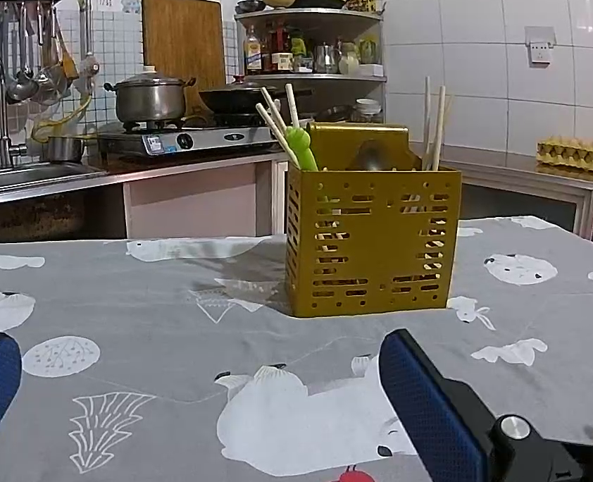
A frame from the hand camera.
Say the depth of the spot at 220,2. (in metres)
1.869m

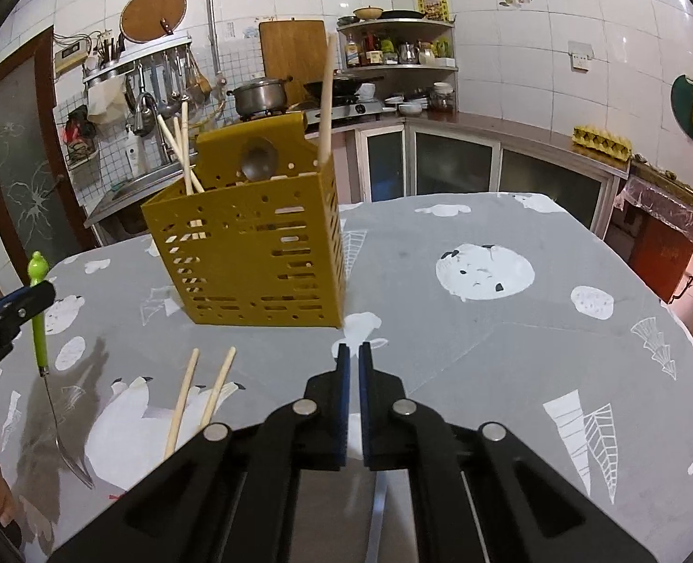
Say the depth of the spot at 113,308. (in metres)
0.286m

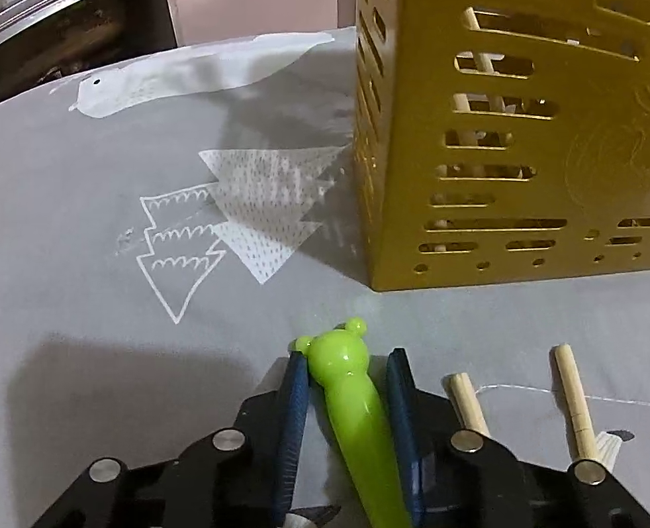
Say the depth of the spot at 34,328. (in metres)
0.132m

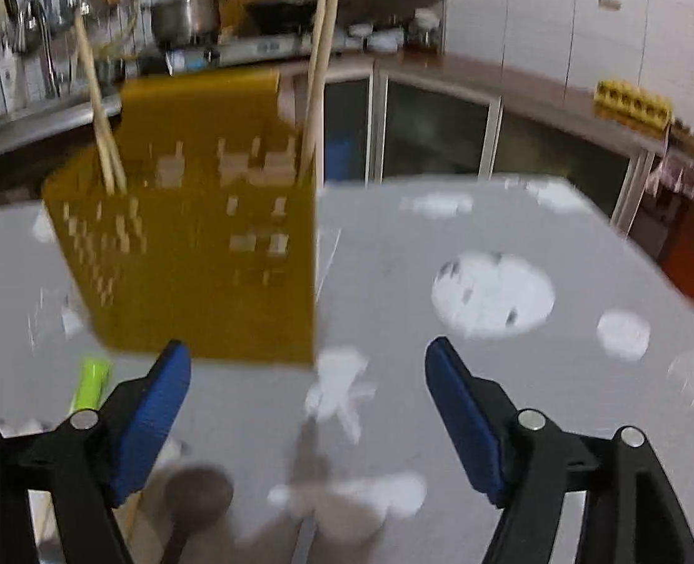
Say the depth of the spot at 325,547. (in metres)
0.157m

